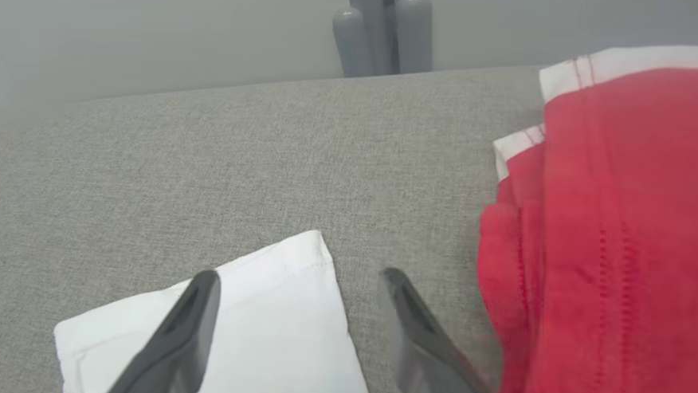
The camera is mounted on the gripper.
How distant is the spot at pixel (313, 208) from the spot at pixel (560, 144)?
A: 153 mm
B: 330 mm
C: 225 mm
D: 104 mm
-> D
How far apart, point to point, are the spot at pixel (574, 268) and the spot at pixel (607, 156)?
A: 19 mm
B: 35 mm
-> B
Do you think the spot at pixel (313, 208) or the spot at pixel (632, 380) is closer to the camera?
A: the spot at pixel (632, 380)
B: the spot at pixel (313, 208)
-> A
